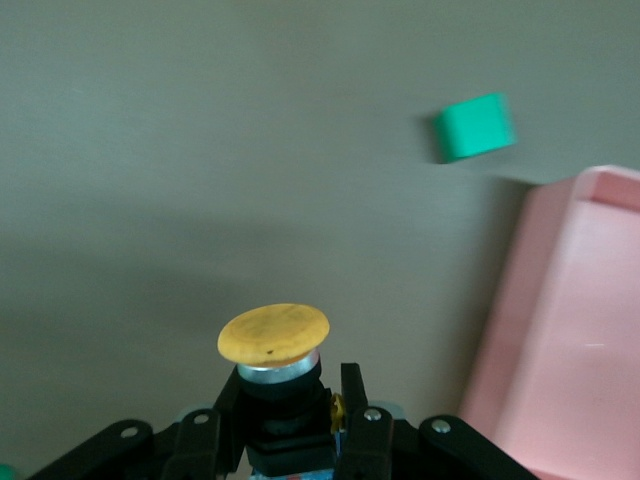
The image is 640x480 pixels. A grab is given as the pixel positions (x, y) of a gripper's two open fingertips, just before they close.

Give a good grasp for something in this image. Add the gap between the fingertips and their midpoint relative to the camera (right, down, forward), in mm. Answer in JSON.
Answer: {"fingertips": [[455, 100], [479, 165]], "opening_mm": 68, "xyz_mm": [143, -107, 379]}

